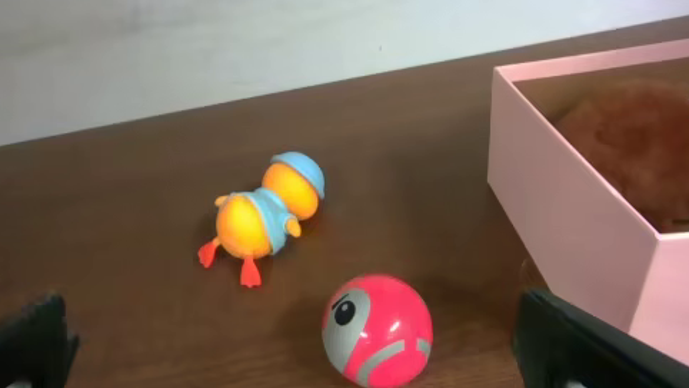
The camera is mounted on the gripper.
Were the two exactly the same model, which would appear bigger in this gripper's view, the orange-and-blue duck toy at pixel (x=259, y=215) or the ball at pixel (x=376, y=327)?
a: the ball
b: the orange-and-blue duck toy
a: the ball
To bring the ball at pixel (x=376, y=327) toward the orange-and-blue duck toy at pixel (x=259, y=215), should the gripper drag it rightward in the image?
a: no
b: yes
a: no
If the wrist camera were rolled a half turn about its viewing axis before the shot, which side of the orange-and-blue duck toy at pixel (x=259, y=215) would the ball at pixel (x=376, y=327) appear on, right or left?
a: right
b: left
b: left
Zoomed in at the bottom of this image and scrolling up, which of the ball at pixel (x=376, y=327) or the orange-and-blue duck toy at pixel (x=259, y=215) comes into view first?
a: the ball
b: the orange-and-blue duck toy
a: the ball
